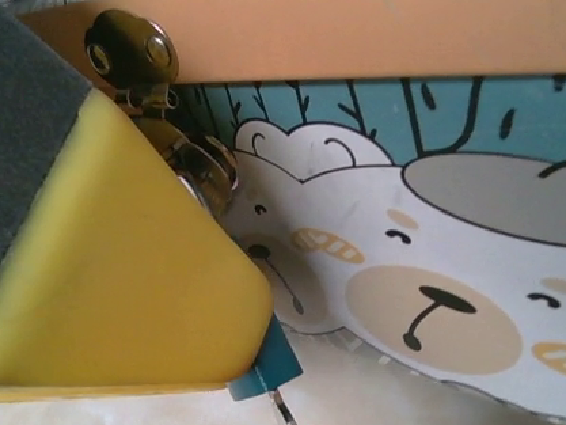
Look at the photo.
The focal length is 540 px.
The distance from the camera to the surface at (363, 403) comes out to 5.5 in.
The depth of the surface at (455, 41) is 2.0 in.
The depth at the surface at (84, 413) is 7.2 in.
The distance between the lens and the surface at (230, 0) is 2.6 in.
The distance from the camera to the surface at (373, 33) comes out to 2.2 in.
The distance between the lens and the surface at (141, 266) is 2.5 in.
